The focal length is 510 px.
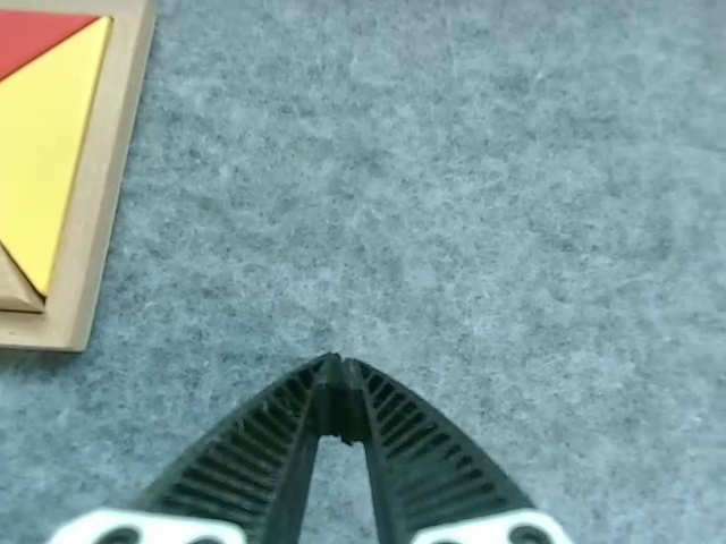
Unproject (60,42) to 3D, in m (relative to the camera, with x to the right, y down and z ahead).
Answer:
(-0.102, -0.074, 0.164)

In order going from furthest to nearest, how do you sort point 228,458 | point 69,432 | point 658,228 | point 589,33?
1. point 589,33
2. point 658,228
3. point 69,432
4. point 228,458

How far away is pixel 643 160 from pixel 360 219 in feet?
0.312

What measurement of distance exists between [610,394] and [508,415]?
30mm

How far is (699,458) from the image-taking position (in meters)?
0.141

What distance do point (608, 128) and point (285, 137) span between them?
107mm

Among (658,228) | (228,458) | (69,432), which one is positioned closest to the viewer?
(228,458)

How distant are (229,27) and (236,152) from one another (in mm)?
49

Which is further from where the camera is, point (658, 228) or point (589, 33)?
point (589, 33)

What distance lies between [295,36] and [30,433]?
14.7 cm

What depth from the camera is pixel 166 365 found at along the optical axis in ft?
0.474

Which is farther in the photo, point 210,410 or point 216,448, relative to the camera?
point 210,410

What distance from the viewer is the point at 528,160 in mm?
167

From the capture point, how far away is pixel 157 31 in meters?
0.178

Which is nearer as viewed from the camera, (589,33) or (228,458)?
(228,458)

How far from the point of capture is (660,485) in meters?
0.139

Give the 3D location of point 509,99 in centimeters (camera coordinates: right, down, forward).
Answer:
(4.5, -5.9, 17.4)

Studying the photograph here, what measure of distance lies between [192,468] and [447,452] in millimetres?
44

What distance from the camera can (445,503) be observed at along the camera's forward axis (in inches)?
3.23

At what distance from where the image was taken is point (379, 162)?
0.165 metres

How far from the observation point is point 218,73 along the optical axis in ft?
0.569

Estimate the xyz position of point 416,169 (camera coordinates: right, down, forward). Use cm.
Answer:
(1.3, -3.3, 16.5)

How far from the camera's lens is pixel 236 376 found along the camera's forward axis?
144 millimetres
